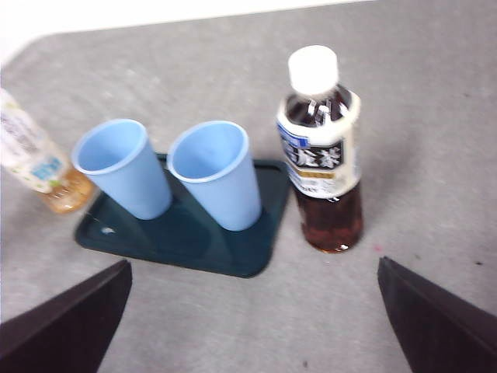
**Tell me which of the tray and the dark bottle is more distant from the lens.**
Between the tray and the dark bottle, the one lying at greater depth is the tray.

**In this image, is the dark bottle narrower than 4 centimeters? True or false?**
False

